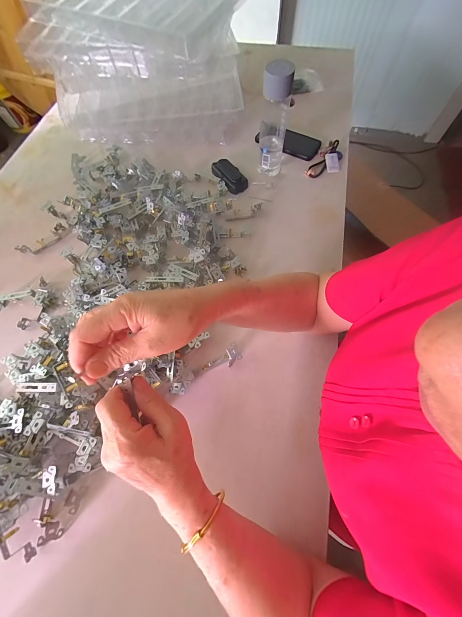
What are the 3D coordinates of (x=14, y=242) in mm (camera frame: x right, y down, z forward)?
(-494, -149, 569)

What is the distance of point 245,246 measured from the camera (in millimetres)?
539

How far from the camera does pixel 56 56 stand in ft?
1.835

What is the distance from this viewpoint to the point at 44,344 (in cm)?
45.8

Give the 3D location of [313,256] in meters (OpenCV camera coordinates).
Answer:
(0.179, -0.111, 0.526)

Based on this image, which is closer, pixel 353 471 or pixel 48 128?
pixel 353 471

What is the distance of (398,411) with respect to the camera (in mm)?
235

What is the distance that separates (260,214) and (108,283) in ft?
1.200

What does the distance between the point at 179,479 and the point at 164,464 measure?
25 mm

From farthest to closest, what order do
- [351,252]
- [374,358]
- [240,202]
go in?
[351,252] > [240,202] > [374,358]

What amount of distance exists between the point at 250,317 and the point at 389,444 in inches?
7.58

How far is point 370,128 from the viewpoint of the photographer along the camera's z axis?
1920 millimetres

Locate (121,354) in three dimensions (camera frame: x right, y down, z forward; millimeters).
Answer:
(-101, 42, 227)

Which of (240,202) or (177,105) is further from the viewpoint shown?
(177,105)

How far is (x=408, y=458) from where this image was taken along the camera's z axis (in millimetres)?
207

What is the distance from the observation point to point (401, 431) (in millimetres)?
221

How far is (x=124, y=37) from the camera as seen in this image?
51.0 cm

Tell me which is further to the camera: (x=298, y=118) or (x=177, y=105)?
(x=298, y=118)

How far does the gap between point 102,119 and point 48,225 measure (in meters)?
0.316

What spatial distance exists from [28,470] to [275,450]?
36.8 cm

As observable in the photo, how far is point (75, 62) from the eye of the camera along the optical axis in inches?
21.81

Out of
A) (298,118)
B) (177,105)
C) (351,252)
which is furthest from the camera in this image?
(351,252)

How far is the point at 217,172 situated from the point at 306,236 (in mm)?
282
